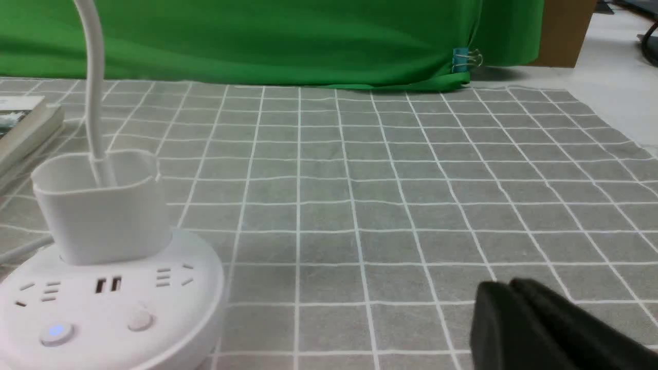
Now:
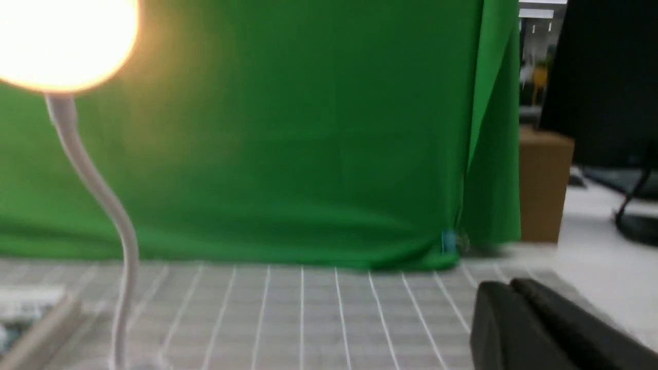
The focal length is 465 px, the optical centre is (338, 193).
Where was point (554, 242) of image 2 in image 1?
[571, 67]
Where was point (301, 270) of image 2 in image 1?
[298, 91]
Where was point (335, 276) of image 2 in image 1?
[335, 97]
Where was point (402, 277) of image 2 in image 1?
[406, 98]
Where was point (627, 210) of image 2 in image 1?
[653, 35]
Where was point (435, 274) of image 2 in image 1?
[441, 96]
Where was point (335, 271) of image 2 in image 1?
[335, 93]
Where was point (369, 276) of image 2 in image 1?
[371, 97]
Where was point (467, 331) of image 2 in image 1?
[471, 146]
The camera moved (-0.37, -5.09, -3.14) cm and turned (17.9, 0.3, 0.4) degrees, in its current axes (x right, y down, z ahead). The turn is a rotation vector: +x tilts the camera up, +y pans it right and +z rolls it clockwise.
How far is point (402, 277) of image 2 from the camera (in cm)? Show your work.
In image 1: (406, 98)
Lens distortion: small
Corrected for the turn = (406, 98) rotated by (-17.9, -0.3, -0.4) degrees = (402, 244)
Parallax in y = 244 − 277 = -33 px
Pixels from centre = 244 − 193 = 51 px
Depth = (focal length × move down − pixels from centre × move ahead) ÷ parallax = (465 × (-5.09) − 51 × (-3.14)) ÷ (-33) = (-2366.85 − (-160.14)) ÷ (-33) = -2206.71 ÷ (-33) = 66.9 cm
